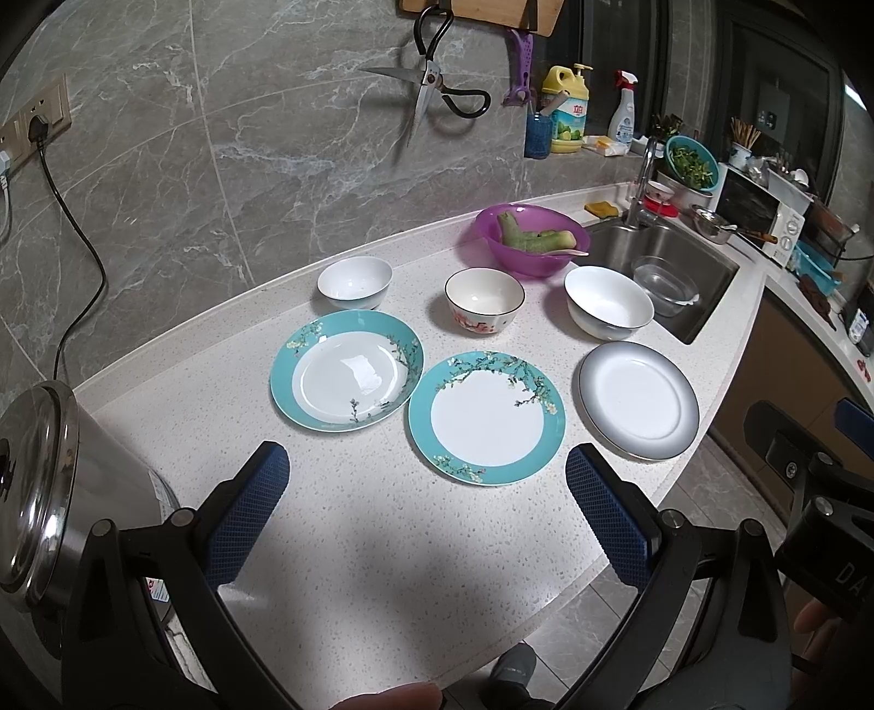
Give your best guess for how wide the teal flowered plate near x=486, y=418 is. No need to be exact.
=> 18 cm
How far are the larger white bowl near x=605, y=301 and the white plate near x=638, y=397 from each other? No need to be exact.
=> 20 cm
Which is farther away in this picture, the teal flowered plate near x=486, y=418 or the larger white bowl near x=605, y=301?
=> the larger white bowl
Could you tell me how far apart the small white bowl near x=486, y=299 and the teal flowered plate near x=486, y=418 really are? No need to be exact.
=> 21 cm
